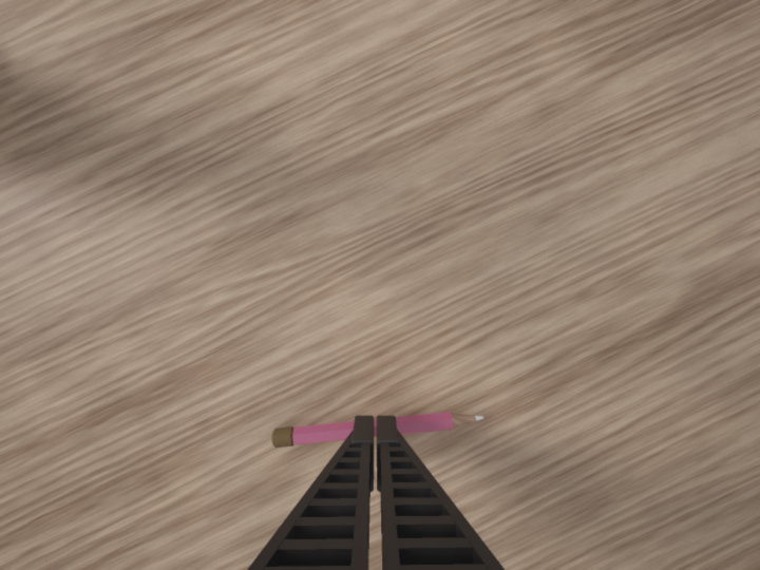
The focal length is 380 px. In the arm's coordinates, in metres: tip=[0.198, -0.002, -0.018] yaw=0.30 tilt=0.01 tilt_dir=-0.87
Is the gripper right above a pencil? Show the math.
Pencil: at (344, 428)
Spot straight below the gripper: (375, 429)
Offset right in the image ≈ -0.013 m
Offset up in the image ≈ 0.001 m
Image right, in the arm's axes = (cos(yaw), sin(yaw)) = (cos(0.30), sin(0.30)) = (0.955, 0.296)
Image up, in the arm's axes = (-sin(yaw), cos(yaw)) = (-0.296, 0.955)
Move = offset right × image right + offset up × image up = -0.013 × (0.955, 0.296) + 0.001 × (-0.296, 0.955) = (-0.013, -0.003) m
Target = tip + move = (0.198, -0.002) + (-0.013, -0.003) = (0.185, -0.005) m
Distance to move = √((-0.013)² + (-0.003)²) = 0.013 m
Lined up (within 0.02 m)? 0.013 < 0.02, so yes
